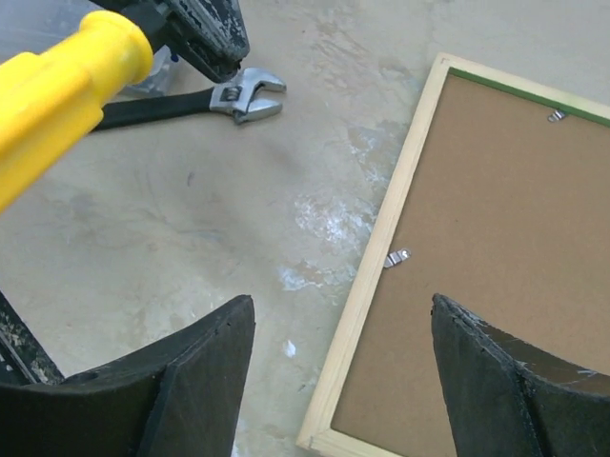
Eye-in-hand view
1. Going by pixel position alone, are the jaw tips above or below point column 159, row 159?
below
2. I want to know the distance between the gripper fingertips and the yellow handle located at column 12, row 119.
10.5 cm
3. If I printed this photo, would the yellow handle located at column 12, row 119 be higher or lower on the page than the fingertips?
higher
